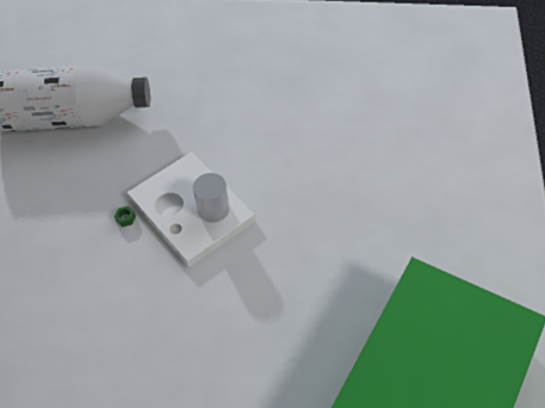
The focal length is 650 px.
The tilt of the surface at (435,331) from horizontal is 0 degrees.
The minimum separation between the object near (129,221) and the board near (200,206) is 0.6 cm.
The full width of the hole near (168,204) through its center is 2.6 cm.
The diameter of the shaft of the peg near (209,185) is 2.8 cm.
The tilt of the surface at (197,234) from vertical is 90 degrees.
